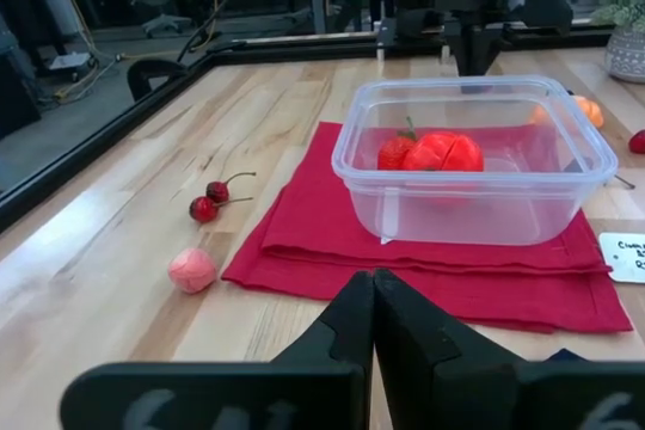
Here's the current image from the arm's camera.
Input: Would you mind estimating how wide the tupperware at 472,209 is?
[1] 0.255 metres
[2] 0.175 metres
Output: [2]
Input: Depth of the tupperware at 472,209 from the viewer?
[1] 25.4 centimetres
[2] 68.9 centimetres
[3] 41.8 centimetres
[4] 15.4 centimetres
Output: [1]
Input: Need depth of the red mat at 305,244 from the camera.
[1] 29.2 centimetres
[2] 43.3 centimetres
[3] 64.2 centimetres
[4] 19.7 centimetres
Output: [1]
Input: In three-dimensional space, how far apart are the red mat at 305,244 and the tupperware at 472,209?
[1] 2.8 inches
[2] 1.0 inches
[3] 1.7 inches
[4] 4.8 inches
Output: [4]
